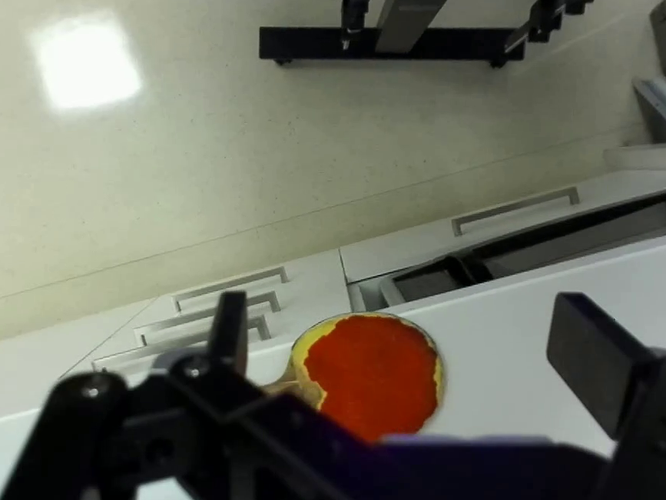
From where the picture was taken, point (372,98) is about one hundred forty-nine centimetres away.
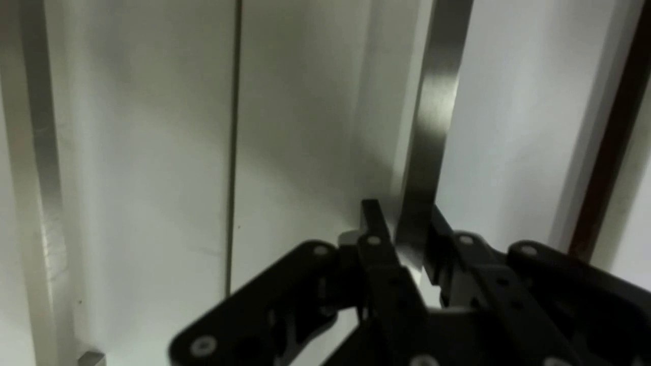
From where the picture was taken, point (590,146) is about sixteen centimetres away.
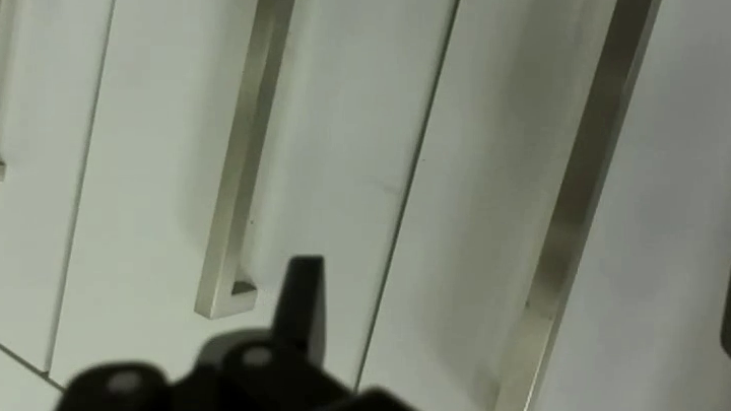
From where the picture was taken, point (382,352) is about thirty-five centimetres away.
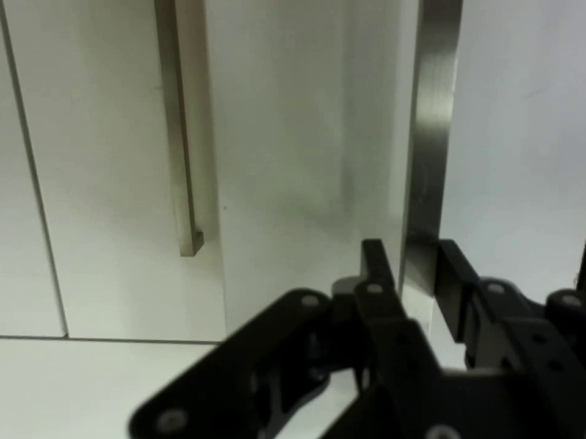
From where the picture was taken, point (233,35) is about seventeen centimetres away.
